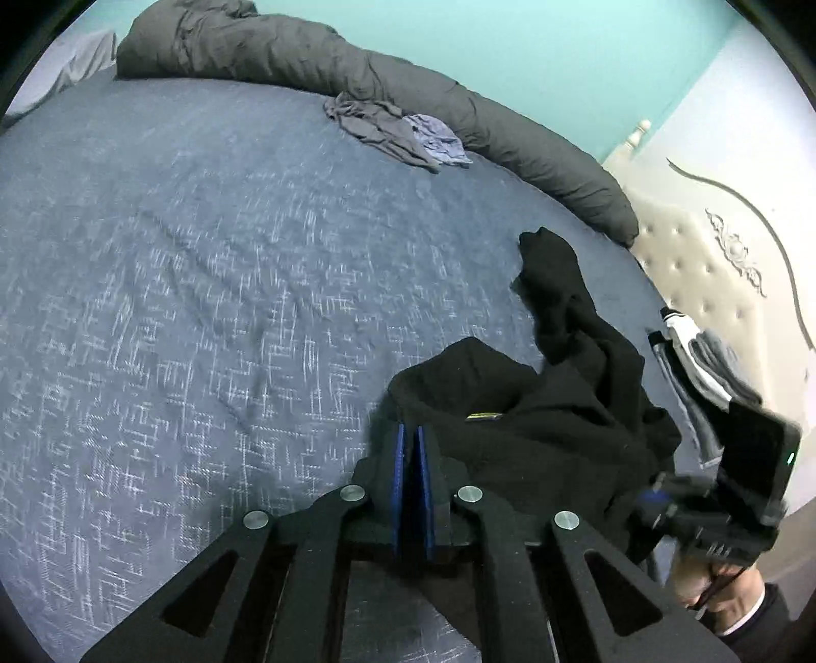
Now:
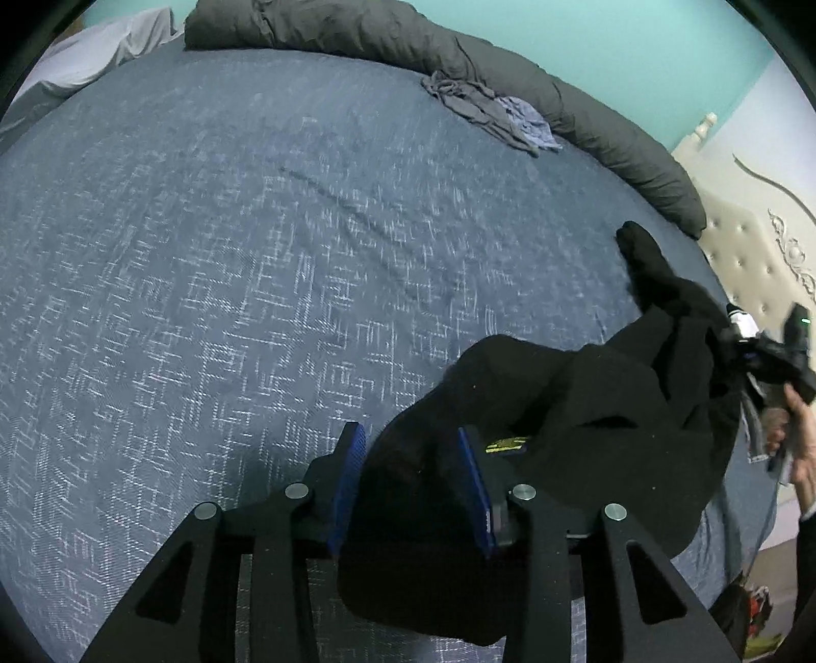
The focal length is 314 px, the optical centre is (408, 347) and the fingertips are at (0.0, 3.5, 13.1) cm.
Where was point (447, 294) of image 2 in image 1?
[257, 327]
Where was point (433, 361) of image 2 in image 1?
[232, 402]
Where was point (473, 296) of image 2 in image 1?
[291, 327]
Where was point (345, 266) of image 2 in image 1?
[157, 306]
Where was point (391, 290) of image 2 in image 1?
[197, 328]
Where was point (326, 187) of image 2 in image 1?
[167, 224]
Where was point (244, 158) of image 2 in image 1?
[111, 199]
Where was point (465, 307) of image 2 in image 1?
[280, 340]
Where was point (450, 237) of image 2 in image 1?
[279, 264]
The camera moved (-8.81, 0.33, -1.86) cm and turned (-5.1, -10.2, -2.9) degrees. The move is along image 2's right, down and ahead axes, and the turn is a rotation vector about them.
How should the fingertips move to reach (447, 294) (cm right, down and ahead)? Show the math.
Match in image 1: (257, 327)
Lens distortion: too large to triangulate
Estimated depth ≈ 21.8 cm
Right of the camera = (x - centre x) · depth / focal length = (447 - 408) · 21.8 / 314 = 2.7 cm
Down from the camera = (y - centre y) · depth / focal length = (294 - 347) · 21.8 / 314 = -3.7 cm
From the fingertips = (right, down, depth) - fingertips = (2.7, -3.7, 21.8) - (0.0, 3.5, 13.1) = (2.7, -7.2, 8.7) cm
Between the fingers? no
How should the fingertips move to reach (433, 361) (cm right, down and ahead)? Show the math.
Match in image 1: (232, 402)
Lens distortion: too large to triangulate
Estimated depth ≈ 19.2 cm
Right of the camera = (x - centre x) · depth / focal length = (433 - 408) · 19.2 / 314 = 1.5 cm
Down from the camera = (y - centre y) · depth / focal length = (361 - 347) · 19.2 / 314 = 0.9 cm
From the fingertips = (right, down, depth) - fingertips = (1.5, 0.9, 19.2) - (0.0, 3.5, 13.1) = (1.5, -2.6, 6.1) cm
Between the fingers? no
